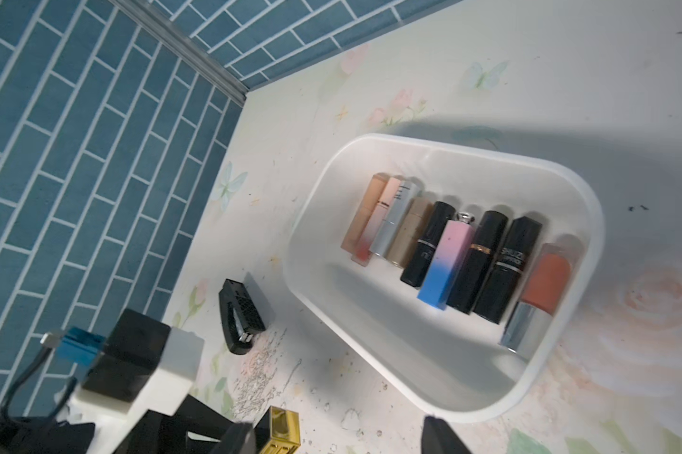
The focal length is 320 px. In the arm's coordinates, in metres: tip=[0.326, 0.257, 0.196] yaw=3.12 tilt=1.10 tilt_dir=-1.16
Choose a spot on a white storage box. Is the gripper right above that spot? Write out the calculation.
White storage box: pixel (585, 192)
Spot straight below the gripper: (501, 434)
Offset right in the image: about 0.088 m
Offset up in the image: about 0.116 m
Image right, in the arm's axes = (cos(yaw), sin(yaw)) = (cos(3.12), sin(3.12)) = (-1.000, 0.022)
Image up, in the arm's axes = (-sin(yaw), cos(yaw)) = (-0.022, -1.000)
Move = offset right * image right + offset up * image up = 0.088 * (-1.000, 0.022) + 0.116 * (-0.022, -1.000) = (-0.091, -0.114) m
Target = tip + move = (0.326, 0.257) + (-0.091, -0.114) = (0.235, 0.143) m
Length of the move = sqrt((-0.091)^2 + (-0.114)^2) = 0.146 m
Lined up (within 0.02 m)? 0.146 >= 0.02, so no
